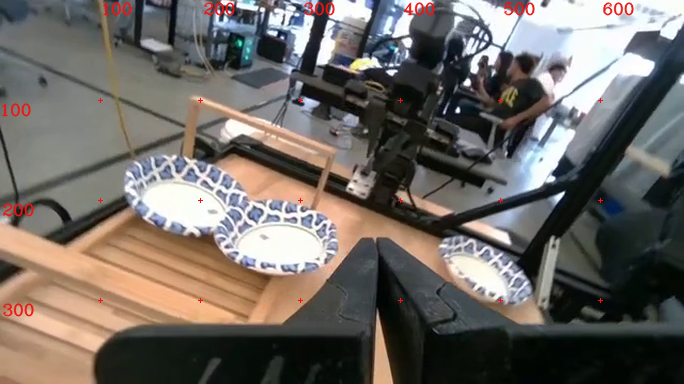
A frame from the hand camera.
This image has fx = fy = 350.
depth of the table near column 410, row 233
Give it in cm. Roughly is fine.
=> Depth: 75 centimeters.
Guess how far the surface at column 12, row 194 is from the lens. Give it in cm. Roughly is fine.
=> Roughly 158 centimeters.
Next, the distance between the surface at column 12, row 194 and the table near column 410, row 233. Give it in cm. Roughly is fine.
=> Roughly 187 centimeters in a straight line.
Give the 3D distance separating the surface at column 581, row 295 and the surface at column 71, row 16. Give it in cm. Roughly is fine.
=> Just about 544 centimeters.
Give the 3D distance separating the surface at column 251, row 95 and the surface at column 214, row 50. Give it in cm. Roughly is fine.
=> Looks like 99 centimeters.
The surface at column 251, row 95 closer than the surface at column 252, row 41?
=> Yes
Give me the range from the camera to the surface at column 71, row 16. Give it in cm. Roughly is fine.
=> 399 centimeters, roughly.
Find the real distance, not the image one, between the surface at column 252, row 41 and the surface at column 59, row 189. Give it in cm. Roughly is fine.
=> It's about 354 centimeters.
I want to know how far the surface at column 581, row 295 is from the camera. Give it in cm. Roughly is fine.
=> Its depth is about 74 centimeters.
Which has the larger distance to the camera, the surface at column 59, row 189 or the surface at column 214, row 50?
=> It would be the surface at column 214, row 50.
